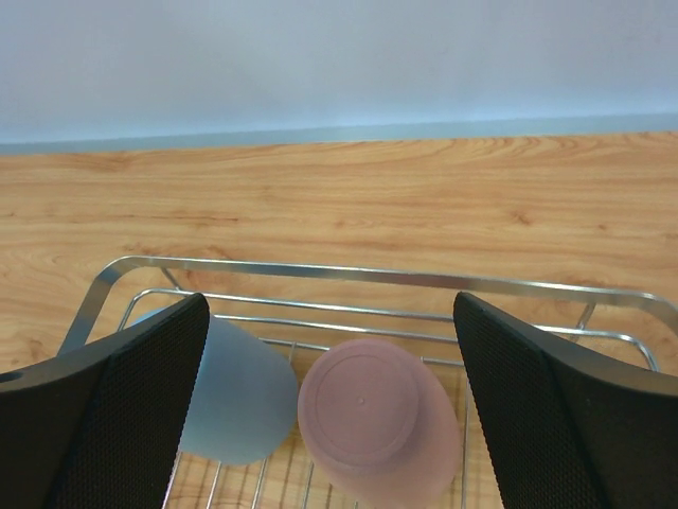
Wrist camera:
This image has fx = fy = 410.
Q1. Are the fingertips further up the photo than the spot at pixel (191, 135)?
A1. No

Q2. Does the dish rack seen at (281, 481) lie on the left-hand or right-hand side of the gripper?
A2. Left

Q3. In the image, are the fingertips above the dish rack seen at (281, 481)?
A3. Yes

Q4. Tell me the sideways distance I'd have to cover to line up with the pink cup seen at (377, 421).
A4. Right 1.7 centimeters

